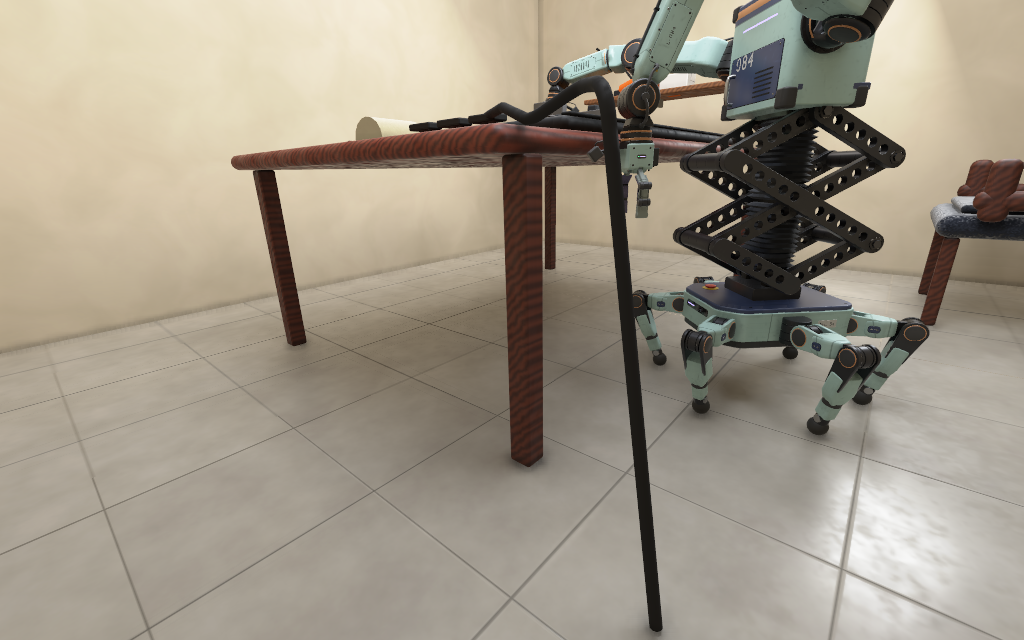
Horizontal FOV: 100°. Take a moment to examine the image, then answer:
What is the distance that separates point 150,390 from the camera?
57.10 inches

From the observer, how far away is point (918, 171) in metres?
2.51

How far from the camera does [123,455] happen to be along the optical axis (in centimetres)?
110.8

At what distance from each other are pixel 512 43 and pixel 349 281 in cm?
243.6

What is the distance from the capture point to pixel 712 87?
2542 mm

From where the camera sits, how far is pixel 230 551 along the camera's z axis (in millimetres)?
812

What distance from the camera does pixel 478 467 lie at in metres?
1.03

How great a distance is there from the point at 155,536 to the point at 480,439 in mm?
687

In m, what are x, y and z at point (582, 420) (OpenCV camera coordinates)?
(0.196, 0.279, 1.209)

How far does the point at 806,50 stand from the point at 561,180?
3.18m

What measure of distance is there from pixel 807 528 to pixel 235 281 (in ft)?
8.84

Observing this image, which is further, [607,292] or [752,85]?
[607,292]

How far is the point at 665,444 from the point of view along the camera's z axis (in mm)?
1094

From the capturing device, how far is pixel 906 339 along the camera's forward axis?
1.14 metres

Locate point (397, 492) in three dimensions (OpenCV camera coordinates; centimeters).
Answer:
(-25.1, 37.8, 95.2)

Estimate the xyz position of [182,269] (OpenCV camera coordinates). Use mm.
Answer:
(-1680, -257, 2218)

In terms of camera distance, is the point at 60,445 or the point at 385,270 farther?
the point at 385,270

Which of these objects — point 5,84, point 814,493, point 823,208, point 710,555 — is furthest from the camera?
point 5,84

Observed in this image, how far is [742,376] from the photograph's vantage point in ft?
4.72

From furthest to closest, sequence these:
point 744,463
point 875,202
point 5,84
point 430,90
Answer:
point 430,90, point 875,202, point 5,84, point 744,463

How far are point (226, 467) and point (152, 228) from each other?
5.511ft

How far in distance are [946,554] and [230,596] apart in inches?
48.66

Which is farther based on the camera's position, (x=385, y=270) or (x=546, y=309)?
(x=385, y=270)
